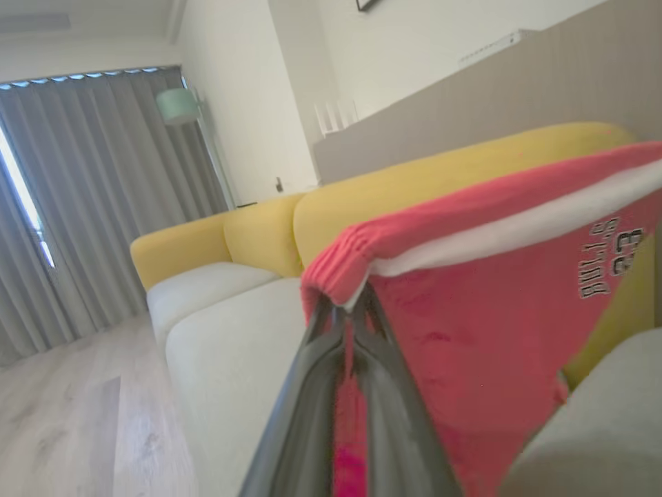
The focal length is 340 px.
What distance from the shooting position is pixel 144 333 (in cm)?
233.6

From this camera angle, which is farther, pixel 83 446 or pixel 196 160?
pixel 196 160

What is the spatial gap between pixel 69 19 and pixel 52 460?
9.315ft

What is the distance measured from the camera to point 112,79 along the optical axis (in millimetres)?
2848

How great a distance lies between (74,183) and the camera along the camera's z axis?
2.725 m

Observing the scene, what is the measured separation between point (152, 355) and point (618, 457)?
210.7 cm

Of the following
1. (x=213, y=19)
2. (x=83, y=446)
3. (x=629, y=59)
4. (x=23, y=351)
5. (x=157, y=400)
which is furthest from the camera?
(x=23, y=351)

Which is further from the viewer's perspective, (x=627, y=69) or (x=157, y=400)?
(x=157, y=400)

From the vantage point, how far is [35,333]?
2595 millimetres

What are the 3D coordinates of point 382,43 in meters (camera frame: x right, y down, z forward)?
(0.217, -0.863, 1.433)

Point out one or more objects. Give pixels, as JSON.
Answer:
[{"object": "garment", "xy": [498, 324]}]

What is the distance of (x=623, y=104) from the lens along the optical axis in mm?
640

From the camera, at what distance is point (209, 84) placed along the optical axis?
2.607m

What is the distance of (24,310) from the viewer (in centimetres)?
256.5

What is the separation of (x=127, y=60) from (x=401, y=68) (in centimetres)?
258.3

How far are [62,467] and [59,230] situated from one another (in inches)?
85.49

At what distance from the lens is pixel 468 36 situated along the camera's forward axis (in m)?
1.118

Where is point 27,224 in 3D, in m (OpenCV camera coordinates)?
(-2.301, -0.181, 2.591)
